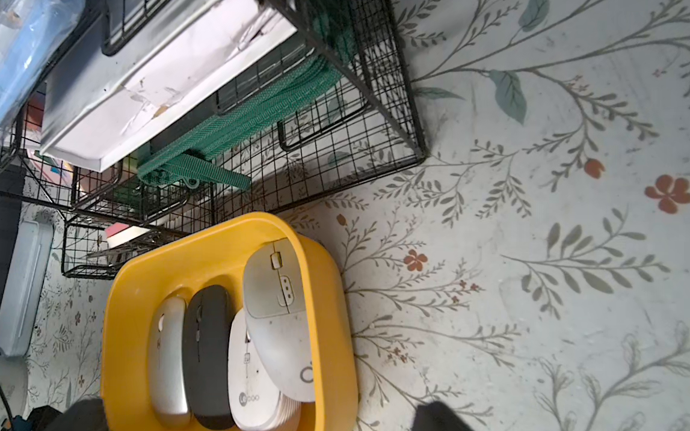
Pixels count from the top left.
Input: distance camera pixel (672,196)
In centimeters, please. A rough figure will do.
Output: It's about 23 centimeters away.
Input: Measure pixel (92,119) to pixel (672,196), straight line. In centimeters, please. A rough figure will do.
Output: Around 30 centimeters.
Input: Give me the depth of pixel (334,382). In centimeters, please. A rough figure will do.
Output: Somewhere near 26 centimeters.
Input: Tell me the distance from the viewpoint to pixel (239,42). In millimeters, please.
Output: Pixel (239,42) sits about 178 millimeters away.
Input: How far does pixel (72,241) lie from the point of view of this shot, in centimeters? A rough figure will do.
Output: Somewhere near 55 centimeters.
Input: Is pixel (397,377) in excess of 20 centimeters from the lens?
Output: Yes.
